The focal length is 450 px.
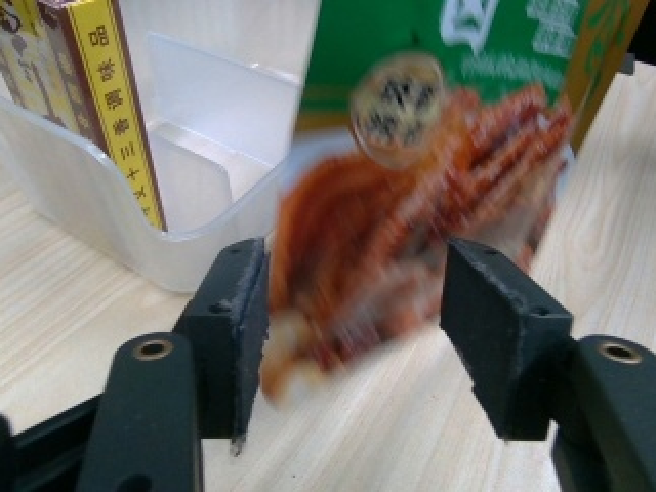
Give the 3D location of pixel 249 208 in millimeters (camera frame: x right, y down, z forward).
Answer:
(-35, -17, 195)

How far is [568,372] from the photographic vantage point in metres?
0.070

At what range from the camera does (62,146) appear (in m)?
0.153

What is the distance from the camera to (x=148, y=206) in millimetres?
207

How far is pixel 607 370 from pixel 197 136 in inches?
11.18

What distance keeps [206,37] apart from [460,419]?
0.293 metres

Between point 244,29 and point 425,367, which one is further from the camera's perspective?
point 244,29

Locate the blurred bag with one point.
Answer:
[396, 185]

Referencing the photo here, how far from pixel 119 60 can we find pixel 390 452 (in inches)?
7.09

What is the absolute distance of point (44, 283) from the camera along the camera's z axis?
213mm

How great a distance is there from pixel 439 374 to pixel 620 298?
0.114 metres

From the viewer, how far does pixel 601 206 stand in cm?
28.5

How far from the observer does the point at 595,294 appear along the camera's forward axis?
0.773 ft

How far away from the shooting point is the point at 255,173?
27.9 centimetres

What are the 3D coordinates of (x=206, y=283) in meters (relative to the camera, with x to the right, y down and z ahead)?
(-0.023, 0.007, 0.084)

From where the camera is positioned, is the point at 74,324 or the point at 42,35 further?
the point at 74,324

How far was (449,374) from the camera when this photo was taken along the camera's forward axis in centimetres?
19.8

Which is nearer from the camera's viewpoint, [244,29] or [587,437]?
[587,437]
